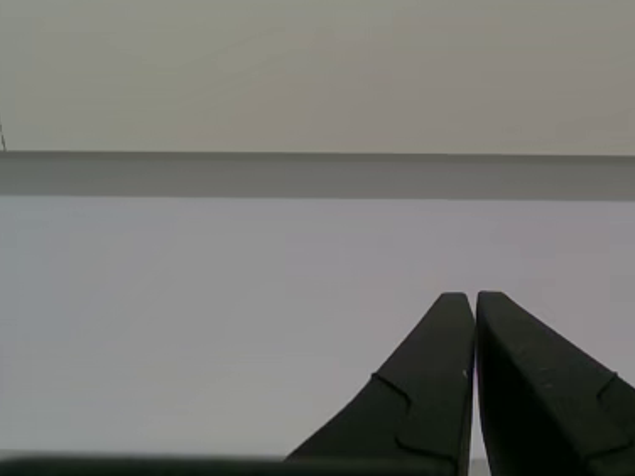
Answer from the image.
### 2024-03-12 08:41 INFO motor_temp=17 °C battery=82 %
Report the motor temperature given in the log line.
17 °C

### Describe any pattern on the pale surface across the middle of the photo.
none, it's plain

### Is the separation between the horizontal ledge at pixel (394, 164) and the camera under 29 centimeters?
no

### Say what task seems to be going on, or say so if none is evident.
no clear task evident

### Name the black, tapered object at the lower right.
gripper fingers

